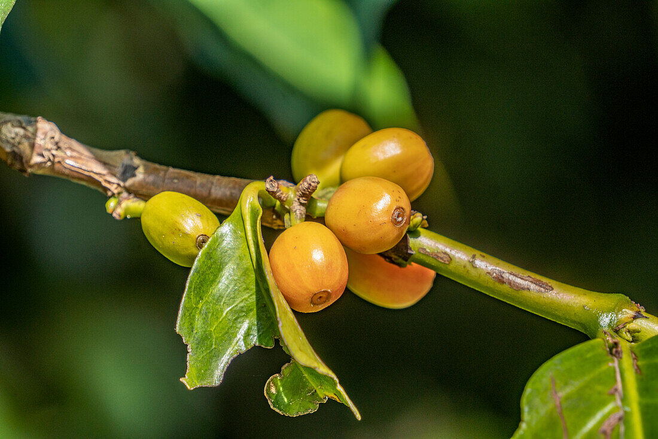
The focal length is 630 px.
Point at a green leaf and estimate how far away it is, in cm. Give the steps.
Pixel: (289, 330)
Edges: (245, 188), (314, 409)
Size in pixels = √((314 − 245)² + (409 − 188)²) = 232 px
True size ≈ 3.5 cm
Depth = focal length × true size ÷ size in pixels = 630 × 3.5 ÷ 232 = 9.5 cm
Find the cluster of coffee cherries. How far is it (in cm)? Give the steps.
Pixel: (346, 216)
Edges: (155, 246), (425, 188)
Size in pixels = √((425 − 155)² + (246 − 188)²) = 276 px
True size ≈ 4.7 cm
Depth = focal length × true size ÷ size in pixels = 630 × 4.7 ÷ 276 = 10.7 cm
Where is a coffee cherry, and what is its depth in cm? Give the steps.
Pixel: (392, 159)
Edges: (346, 153), (433, 166)
Size in pixels = √((433 − 346)² + (166 − 153)²) = 88 px
True size ≈ 1.6 cm
Depth = focal length × true size ÷ size in pixels = 630 × 1.6 ÷ 88 = 11.5 cm
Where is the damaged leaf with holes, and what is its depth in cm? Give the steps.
Pixel: (247, 316)
Edges: (212, 237), (295, 415)
Size in pixels = √((295 − 212)² + (415 − 237)²) = 196 px
True size ≈ 3.1 cm
Depth = focal length × true size ÷ size in pixels = 630 × 3.1 ÷ 196 = 10.0 cm
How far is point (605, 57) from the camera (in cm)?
14.5
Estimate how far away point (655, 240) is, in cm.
14.6
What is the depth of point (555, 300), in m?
0.106
